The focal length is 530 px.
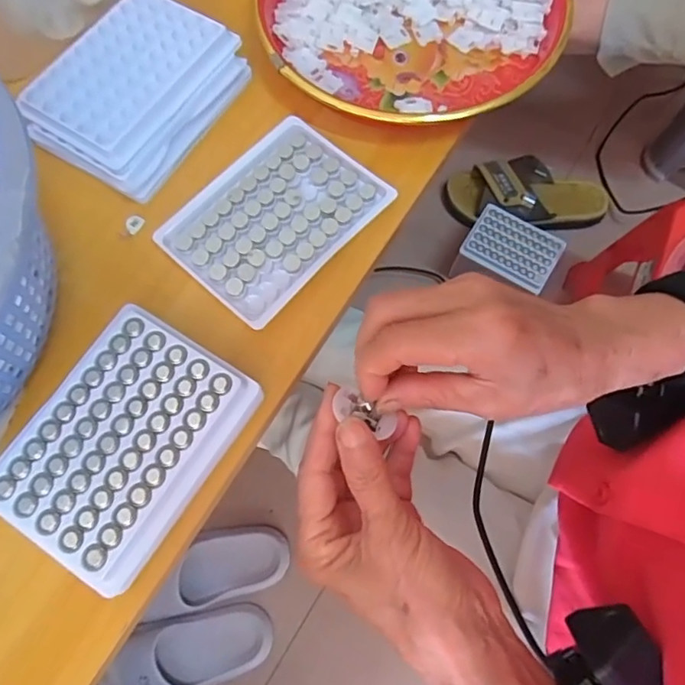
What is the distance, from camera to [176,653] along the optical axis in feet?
2.226

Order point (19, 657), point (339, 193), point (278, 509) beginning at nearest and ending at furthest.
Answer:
point (19, 657) → point (339, 193) → point (278, 509)

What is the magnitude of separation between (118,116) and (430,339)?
255 millimetres

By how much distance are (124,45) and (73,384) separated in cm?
23.4

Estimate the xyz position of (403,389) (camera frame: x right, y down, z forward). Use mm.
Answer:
(29, 22, 252)

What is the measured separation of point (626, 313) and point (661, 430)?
0.073m

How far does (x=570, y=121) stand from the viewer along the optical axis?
1091 mm

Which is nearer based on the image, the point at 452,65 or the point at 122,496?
the point at 122,496

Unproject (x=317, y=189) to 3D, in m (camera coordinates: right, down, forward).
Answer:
(-0.016, -0.101, 0.354)

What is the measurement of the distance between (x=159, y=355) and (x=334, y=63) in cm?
25.0

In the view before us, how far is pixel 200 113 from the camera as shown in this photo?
0.364 meters

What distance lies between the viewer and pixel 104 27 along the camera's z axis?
367 mm

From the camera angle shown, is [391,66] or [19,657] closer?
[19,657]

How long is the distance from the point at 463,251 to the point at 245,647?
62.1 centimetres

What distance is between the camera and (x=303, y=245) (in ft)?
1.102

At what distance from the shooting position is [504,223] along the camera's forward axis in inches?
30.91

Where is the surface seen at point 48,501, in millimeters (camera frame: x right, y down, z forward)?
(-150, 81, 273)

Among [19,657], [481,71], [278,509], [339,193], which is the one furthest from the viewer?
[278,509]

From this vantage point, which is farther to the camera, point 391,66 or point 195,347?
point 391,66

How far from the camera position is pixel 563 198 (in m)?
0.891

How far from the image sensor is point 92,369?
295mm

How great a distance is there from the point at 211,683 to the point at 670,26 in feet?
3.147

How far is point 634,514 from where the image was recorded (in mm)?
284
